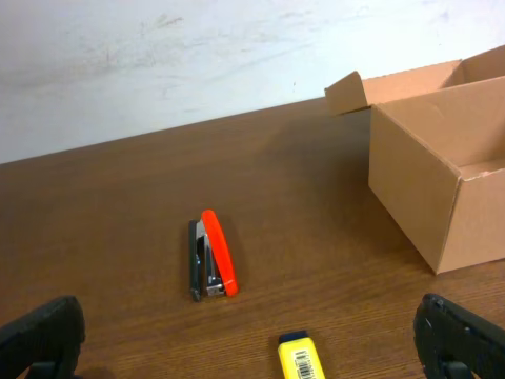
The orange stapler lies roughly 22.9 cm from the fingertips.
